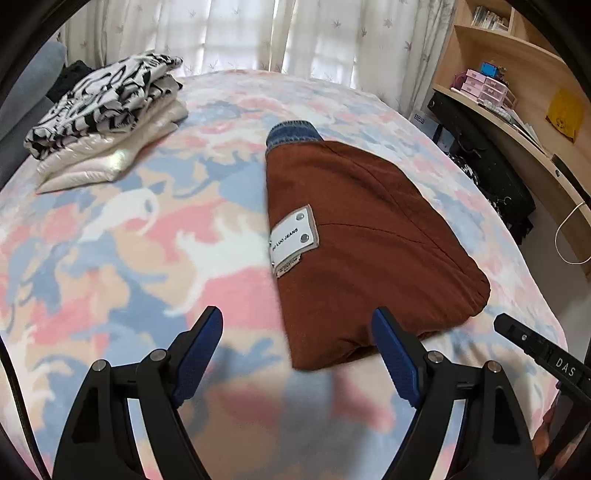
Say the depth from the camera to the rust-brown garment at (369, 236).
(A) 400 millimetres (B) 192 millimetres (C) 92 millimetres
B
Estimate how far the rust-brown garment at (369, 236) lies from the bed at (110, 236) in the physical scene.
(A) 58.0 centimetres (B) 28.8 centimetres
B
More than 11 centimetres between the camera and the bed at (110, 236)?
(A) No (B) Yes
B
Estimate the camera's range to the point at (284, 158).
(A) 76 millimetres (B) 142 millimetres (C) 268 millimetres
C
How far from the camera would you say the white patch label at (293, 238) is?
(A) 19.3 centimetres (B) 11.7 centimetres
A
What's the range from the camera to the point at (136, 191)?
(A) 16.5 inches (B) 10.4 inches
B
